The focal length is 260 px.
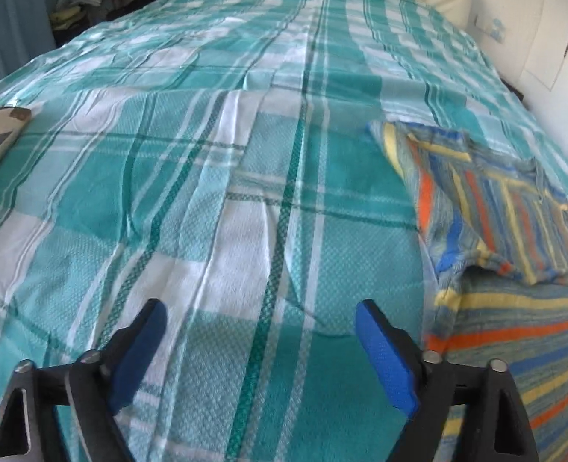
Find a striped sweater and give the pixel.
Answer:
[519, 267]

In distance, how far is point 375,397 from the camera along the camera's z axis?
110mm

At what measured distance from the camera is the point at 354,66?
13.05 inches

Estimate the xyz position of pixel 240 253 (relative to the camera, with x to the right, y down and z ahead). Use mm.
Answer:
(-24, 13, 145)

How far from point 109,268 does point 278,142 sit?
0.493 feet

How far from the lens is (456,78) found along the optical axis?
496 millimetres

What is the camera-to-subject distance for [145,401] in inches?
3.67

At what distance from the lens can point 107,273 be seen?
126 millimetres

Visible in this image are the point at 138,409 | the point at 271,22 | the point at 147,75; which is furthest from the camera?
the point at 271,22

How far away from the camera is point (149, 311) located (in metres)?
0.090

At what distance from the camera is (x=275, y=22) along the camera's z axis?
0.527 metres

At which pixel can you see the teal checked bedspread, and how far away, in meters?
[219, 202], 0.162 meters

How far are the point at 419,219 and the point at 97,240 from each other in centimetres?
21.6

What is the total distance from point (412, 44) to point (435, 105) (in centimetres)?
58.3

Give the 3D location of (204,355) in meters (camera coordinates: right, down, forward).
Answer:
(-0.037, 0.060, 0.112)

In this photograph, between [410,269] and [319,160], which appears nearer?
[410,269]

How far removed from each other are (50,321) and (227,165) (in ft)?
0.520

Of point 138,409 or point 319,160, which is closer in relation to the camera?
point 138,409

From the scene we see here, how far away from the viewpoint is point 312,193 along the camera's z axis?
0.577 ft
